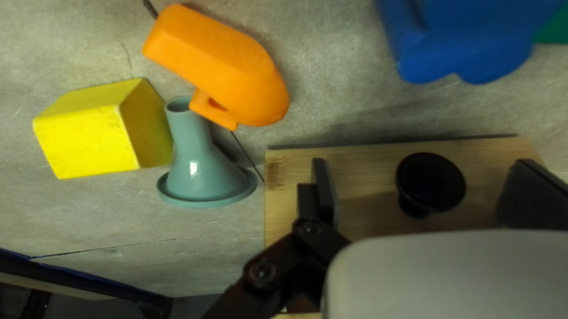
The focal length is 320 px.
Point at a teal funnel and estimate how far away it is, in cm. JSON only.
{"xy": [204, 171], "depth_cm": 15.4}
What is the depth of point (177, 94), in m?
0.149
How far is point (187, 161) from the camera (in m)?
0.151
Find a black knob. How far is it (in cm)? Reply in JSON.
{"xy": [431, 182], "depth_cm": 14.5}
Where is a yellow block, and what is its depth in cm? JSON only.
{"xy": [101, 130], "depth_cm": 12.3}
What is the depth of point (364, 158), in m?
0.174
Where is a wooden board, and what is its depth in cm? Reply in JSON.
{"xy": [361, 171], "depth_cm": 17.0}
